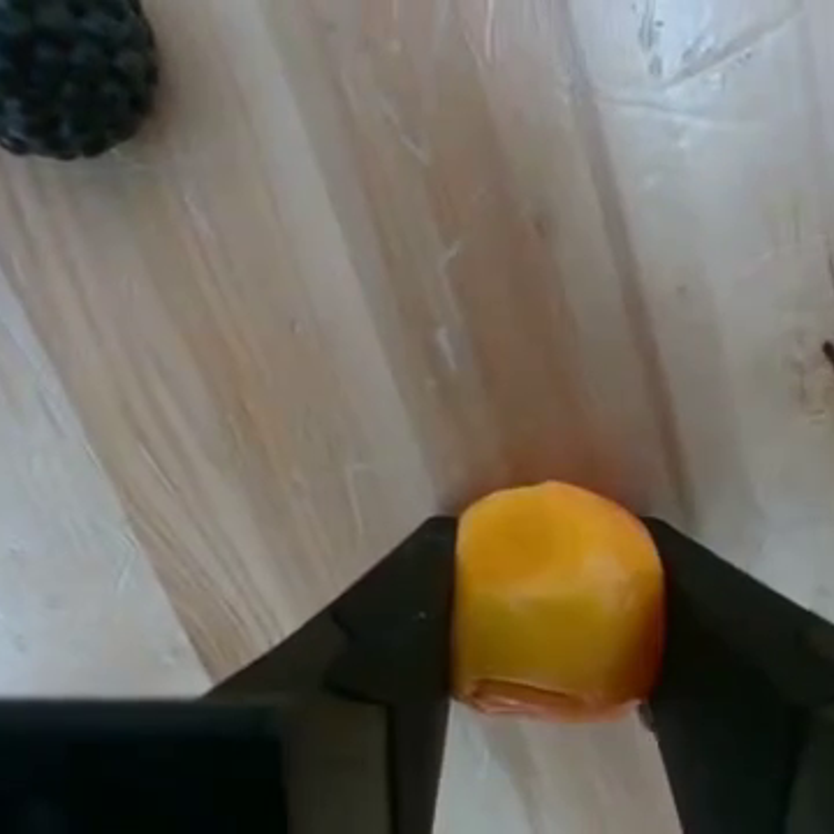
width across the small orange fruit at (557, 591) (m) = 0.024
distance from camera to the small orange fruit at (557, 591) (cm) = 8.2
